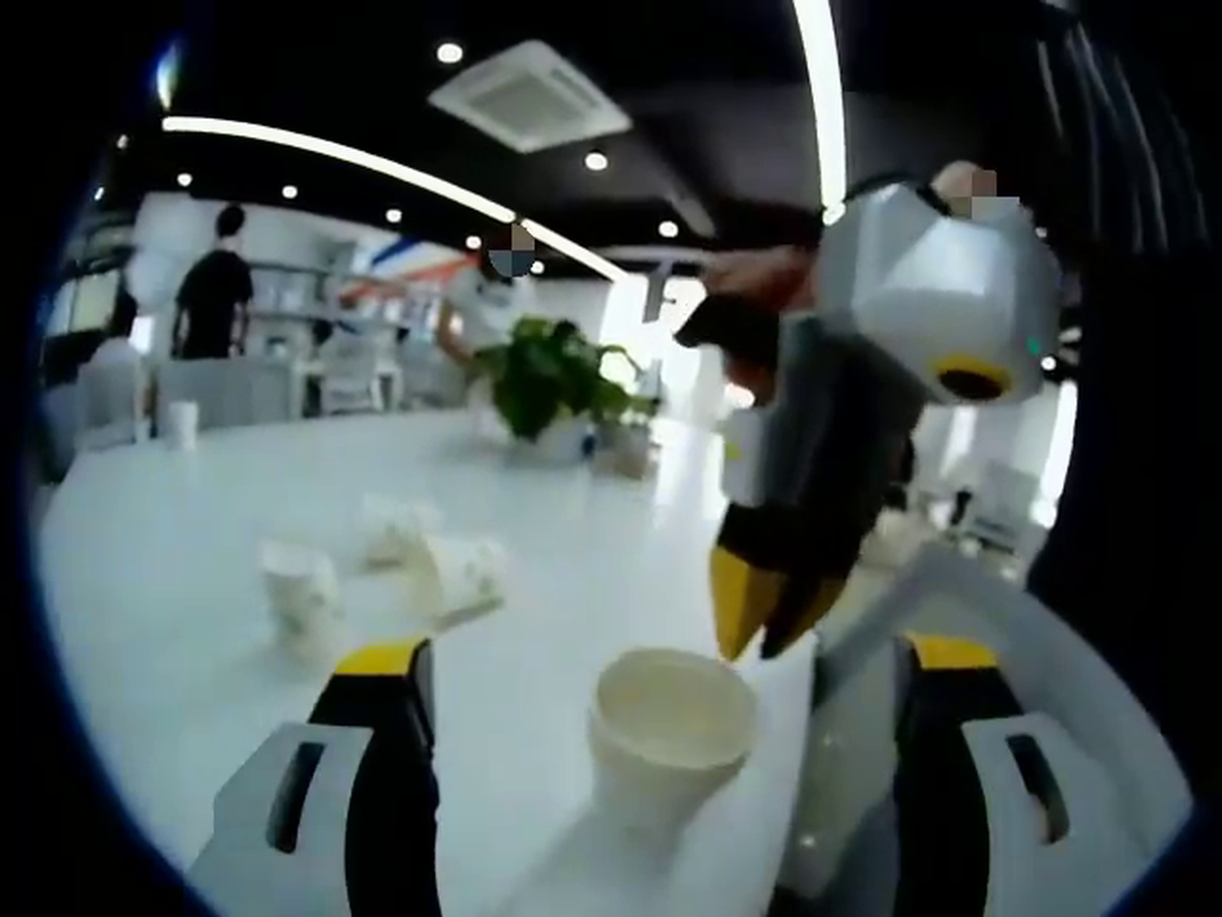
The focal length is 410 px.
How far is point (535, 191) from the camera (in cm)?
361.2
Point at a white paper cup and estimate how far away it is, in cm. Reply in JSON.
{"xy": [673, 717], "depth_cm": 15.7}
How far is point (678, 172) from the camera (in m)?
2.952
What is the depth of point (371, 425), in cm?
87.6
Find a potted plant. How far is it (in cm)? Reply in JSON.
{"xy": [554, 390], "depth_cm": 75.4}
